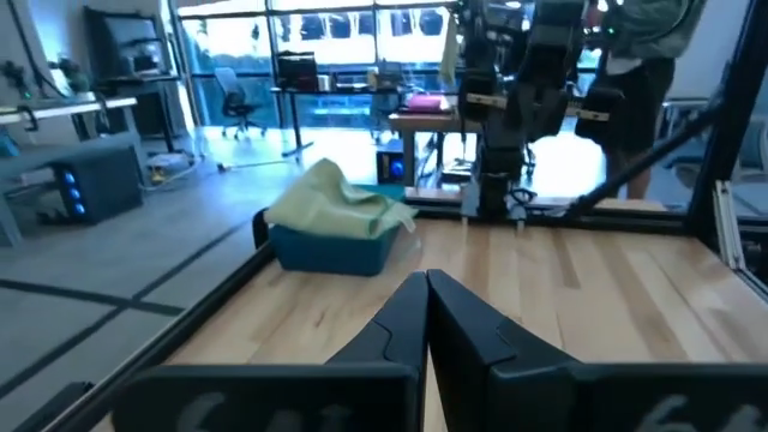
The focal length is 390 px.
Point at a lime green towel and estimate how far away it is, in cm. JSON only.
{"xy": [324, 208], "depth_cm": 62.5}
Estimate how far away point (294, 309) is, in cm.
53.5
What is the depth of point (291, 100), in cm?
449.7
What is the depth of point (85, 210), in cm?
291.0
